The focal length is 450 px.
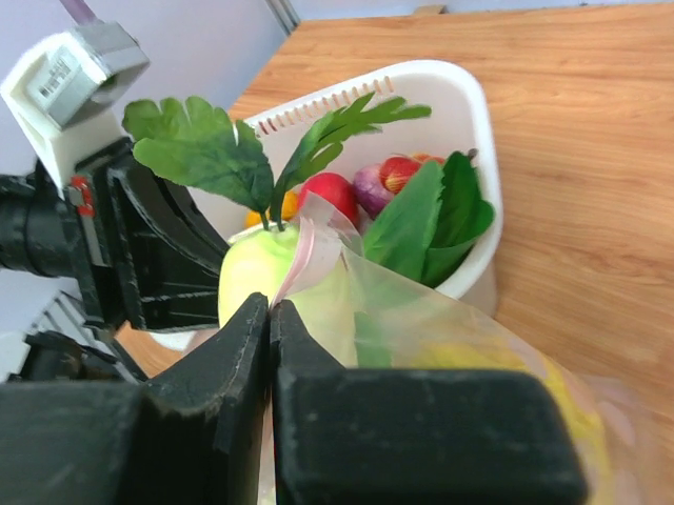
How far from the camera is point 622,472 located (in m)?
0.334

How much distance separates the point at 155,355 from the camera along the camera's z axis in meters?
0.604

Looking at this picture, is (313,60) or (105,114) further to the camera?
(313,60)

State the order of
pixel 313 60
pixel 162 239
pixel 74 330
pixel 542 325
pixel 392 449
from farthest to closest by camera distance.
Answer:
pixel 313 60 → pixel 74 330 → pixel 542 325 → pixel 162 239 → pixel 392 449

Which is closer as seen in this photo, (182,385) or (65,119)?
(182,385)

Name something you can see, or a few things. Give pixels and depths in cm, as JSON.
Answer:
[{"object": "thin pale pink zipper strip", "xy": [301, 256], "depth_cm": 17.5}]

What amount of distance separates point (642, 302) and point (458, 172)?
199mm

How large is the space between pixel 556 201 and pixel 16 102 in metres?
0.465

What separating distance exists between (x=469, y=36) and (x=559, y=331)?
0.466 m

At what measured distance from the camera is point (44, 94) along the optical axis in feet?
0.575

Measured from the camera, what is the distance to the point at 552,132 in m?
0.525

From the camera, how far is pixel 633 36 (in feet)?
1.801

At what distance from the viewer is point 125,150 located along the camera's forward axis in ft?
0.728

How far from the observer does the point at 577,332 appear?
1.322 ft

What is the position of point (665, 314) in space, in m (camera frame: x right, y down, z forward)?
(0.258, 0.049, 0.385)

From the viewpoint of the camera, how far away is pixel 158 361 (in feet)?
1.955

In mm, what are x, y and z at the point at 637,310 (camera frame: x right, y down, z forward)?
(243, 48, 394)

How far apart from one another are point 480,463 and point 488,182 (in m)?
0.333
